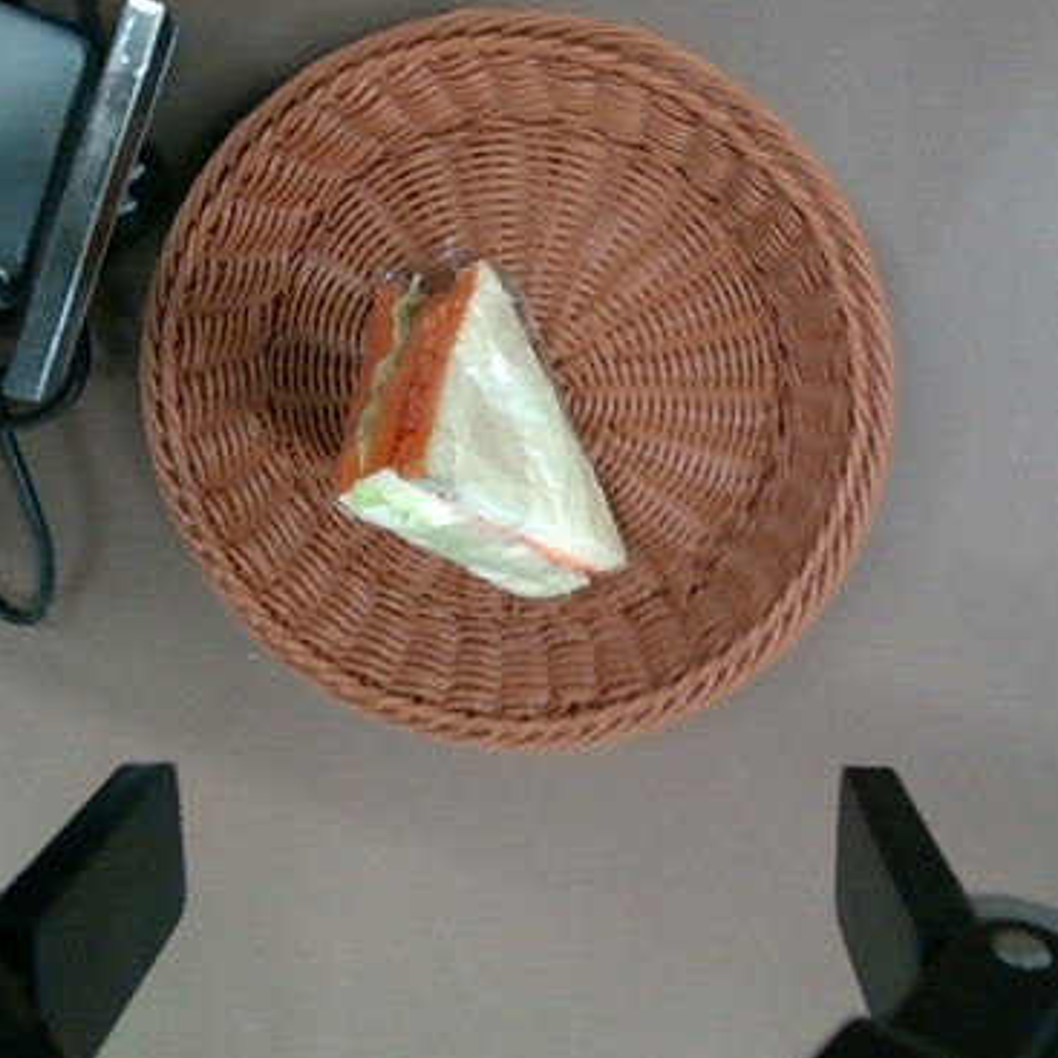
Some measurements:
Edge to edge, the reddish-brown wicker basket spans 28.7 cm.
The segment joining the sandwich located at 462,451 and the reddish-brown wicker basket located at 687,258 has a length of 13.6 cm.
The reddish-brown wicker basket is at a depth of 45.3 cm.
